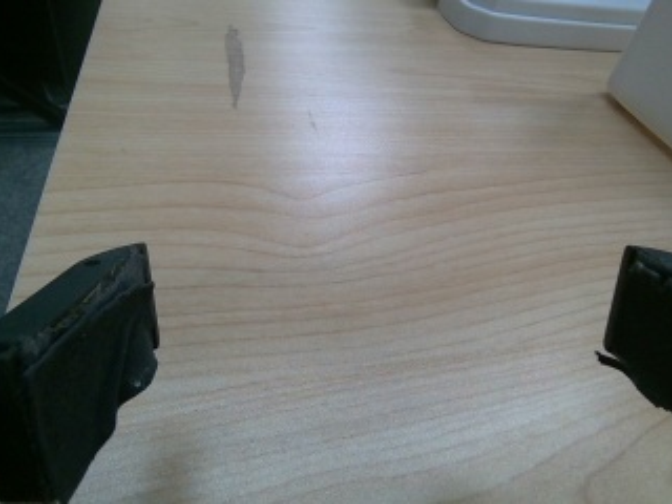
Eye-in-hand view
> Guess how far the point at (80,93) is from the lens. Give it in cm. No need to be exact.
Approx. 20cm.
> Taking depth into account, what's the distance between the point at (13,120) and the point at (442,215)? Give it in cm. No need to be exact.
Approx. 129cm.
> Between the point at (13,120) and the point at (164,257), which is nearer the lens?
The point at (164,257).
